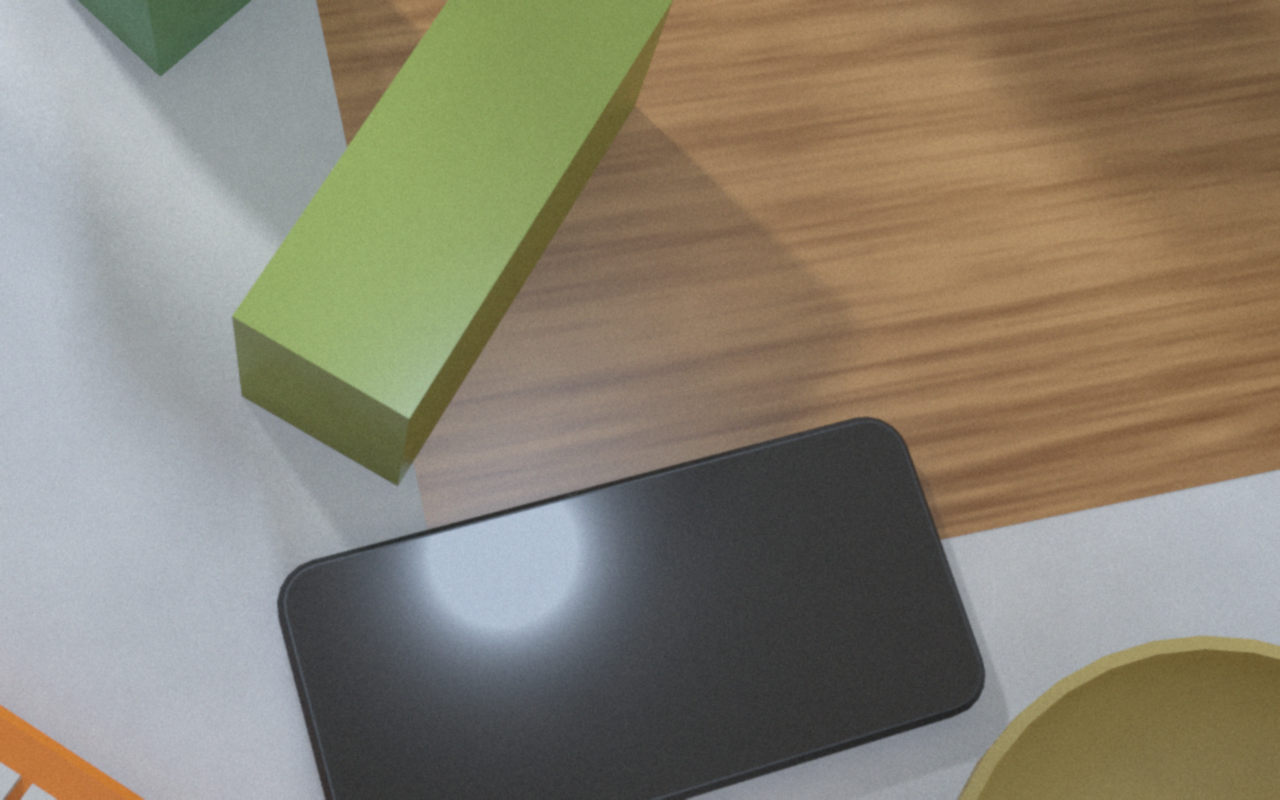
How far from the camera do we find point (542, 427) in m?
0.439

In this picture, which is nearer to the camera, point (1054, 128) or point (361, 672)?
point (361, 672)

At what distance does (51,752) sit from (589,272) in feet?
0.539

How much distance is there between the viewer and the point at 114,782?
1.272 ft

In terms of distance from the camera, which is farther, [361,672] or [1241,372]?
[1241,372]

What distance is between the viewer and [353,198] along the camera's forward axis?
15.35 inches

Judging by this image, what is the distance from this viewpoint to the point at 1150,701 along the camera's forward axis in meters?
0.422

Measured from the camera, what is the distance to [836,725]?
42.1 centimetres

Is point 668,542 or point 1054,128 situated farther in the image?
point 1054,128

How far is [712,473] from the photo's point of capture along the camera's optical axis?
1.422 feet

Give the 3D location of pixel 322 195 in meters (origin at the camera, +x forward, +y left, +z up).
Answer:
(0.389, 0.066, 0.042)

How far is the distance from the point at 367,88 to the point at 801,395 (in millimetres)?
129

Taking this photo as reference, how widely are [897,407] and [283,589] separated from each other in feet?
0.501

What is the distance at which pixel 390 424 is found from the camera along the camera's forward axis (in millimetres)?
388

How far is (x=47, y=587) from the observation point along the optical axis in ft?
1.344

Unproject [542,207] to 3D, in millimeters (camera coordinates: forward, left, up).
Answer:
(397, 21, 41)

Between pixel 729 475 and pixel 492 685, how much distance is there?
0.073m
